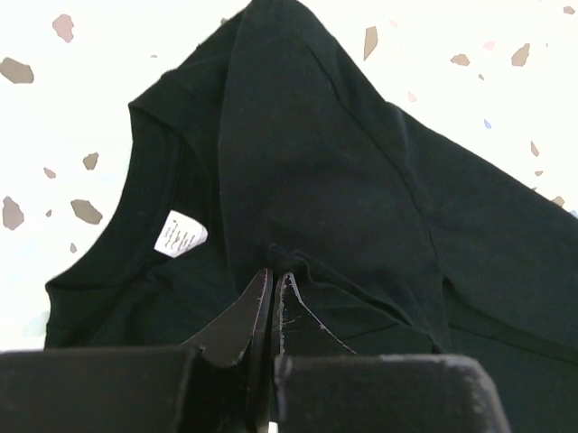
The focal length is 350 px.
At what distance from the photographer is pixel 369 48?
0.849 ft

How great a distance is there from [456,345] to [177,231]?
0.830ft

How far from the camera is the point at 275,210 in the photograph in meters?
0.249

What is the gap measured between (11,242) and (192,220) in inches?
4.42

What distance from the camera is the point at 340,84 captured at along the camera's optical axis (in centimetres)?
25.2

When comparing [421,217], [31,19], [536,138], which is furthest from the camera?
[536,138]

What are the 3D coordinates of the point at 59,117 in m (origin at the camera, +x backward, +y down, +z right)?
(-0.218, -0.064, -0.148)

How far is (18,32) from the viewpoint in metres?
0.208

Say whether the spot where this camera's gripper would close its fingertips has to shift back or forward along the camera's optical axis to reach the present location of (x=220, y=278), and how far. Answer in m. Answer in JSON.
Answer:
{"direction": "forward", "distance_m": 0.105}

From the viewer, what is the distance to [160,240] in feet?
0.796

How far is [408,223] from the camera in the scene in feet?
0.909

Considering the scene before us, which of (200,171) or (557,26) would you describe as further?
(557,26)

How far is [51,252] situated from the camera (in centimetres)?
22.7

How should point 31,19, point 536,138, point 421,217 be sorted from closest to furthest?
1. point 31,19
2. point 421,217
3. point 536,138

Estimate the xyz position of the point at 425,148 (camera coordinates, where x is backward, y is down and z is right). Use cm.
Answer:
(-27.7, -5.6, 10.3)

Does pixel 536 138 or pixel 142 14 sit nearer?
pixel 142 14

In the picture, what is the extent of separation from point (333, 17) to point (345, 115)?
69 millimetres

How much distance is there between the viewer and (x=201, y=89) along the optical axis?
23.1cm

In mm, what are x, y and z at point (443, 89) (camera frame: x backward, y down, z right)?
(-277, -103, 118)

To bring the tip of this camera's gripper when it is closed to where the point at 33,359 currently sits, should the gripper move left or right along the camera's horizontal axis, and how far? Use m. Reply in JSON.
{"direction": "left", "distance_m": 0.016}

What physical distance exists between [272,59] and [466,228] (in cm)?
20.6

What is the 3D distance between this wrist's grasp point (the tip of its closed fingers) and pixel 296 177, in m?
0.117

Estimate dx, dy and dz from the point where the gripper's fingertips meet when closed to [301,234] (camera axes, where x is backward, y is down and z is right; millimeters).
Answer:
(-106, -13, 13)

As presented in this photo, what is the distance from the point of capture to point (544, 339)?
32.8cm

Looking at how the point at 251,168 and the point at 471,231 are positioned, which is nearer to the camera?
the point at 251,168

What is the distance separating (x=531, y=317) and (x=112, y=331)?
352 millimetres

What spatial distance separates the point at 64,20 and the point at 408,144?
24.4 centimetres
